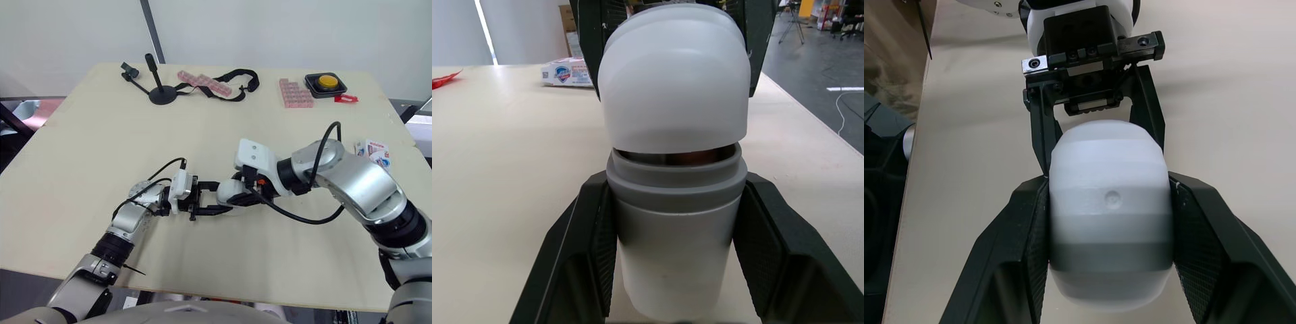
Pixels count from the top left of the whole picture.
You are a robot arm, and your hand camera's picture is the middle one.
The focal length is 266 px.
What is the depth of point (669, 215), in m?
0.068
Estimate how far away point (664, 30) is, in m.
0.064
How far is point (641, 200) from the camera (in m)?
0.069
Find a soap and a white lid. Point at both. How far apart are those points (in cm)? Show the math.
Soap: at (570, 72), depth ≈ 41.0 cm
White lid: at (675, 81), depth ≈ 6.1 cm
Offset across the image ≈ 17.5 cm
Depth offset = 41.0 − 6.1 = 34.9 cm
Straight-line distance = √(offset across the image² + depth offset²) = √(17.5² + 34.9²) = 39.0 cm
